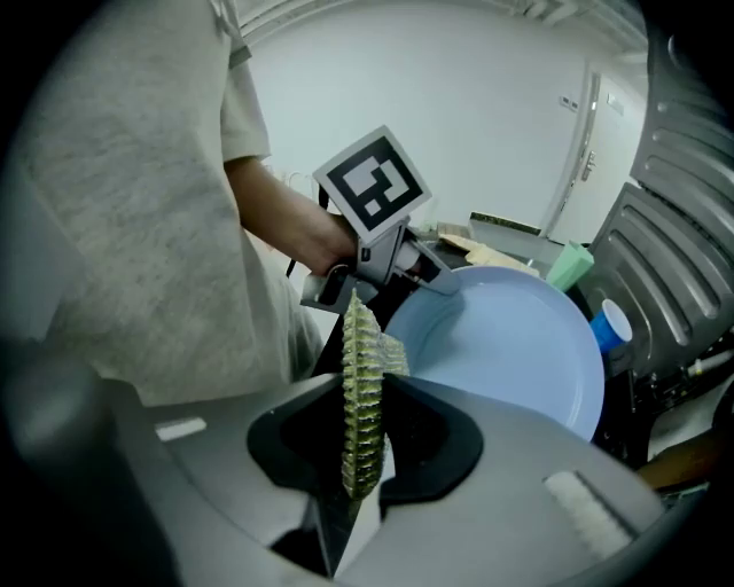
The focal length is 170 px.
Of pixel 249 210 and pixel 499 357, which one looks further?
pixel 499 357

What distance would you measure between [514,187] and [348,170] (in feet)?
6.99

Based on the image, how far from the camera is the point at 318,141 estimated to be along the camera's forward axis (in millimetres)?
1486

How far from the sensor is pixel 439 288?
0.622 ft

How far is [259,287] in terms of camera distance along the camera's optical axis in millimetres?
148

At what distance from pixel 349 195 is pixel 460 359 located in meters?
0.20

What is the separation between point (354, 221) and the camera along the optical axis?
0.380 feet

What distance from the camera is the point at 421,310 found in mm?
202

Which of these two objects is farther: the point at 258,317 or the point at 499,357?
the point at 499,357

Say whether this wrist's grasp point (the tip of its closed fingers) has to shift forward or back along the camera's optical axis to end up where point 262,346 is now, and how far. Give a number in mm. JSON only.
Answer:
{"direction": "forward", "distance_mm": 32}

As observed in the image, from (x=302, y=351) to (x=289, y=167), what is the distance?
2.29 m

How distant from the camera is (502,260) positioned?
26.8cm

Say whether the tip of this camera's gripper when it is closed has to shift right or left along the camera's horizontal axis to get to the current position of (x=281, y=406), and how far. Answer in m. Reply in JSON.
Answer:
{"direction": "left", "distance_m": 0.030}

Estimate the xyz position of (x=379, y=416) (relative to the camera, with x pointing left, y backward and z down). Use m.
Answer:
(-0.005, -0.083, 0.071)

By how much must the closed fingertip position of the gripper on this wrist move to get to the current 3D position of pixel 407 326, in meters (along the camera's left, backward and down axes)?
(-0.049, -0.087, -0.009)

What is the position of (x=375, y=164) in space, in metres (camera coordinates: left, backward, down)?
(-0.003, -0.104, -0.085)

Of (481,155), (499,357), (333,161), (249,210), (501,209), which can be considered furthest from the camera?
(501,209)

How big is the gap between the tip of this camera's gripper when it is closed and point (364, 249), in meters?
0.09

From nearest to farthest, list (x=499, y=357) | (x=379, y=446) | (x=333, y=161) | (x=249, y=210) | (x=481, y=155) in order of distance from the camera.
(x=379, y=446), (x=333, y=161), (x=249, y=210), (x=499, y=357), (x=481, y=155)

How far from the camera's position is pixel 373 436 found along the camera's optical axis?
0.251 feet

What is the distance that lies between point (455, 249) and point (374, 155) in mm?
289

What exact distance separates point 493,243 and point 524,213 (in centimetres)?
60.0

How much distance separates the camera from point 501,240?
151.0 centimetres

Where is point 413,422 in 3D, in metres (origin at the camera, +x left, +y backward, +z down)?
(-0.020, -0.069, 0.064)

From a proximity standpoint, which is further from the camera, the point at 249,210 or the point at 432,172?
the point at 432,172

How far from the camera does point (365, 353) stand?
0.09 m

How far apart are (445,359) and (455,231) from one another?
194.3cm
